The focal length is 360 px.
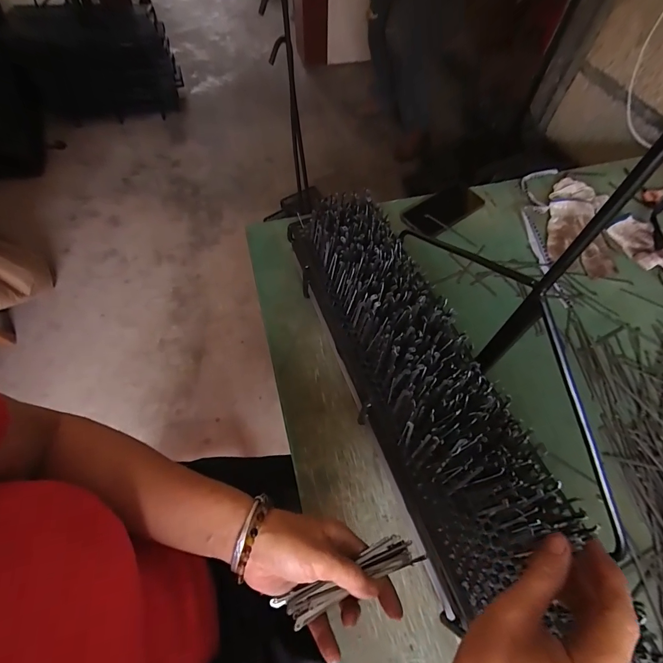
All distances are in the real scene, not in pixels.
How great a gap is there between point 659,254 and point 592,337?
23.6cm

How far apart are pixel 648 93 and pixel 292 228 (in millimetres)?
1051

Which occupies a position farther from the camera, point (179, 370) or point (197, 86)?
point (197, 86)

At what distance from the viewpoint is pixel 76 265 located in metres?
1.449

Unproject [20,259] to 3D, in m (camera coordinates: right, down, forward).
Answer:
(-1.068, -0.249, 1.204)

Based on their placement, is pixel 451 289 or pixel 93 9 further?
pixel 93 9

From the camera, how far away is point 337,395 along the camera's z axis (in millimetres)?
493

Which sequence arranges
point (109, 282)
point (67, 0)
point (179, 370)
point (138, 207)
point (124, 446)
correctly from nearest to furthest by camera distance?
point (124, 446), point (179, 370), point (109, 282), point (138, 207), point (67, 0)

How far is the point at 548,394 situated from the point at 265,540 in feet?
1.373

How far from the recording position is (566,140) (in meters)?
1.190

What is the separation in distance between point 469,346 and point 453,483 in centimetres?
14.4

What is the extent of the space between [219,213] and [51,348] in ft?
2.706

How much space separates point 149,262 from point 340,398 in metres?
1.251

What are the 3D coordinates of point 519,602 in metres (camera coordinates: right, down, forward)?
(0.116, 0.167, 0.230)

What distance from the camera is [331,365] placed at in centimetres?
51.6

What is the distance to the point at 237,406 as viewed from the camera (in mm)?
1103

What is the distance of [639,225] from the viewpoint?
0.678 m

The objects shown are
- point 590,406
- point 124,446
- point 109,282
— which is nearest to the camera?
point 124,446

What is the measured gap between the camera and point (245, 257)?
1409mm

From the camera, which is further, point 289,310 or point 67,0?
point 67,0

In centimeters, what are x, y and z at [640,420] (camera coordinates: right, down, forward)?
(41.7, 12.0, 49.7)

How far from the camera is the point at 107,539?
26.8 cm

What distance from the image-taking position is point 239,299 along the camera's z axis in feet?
4.192
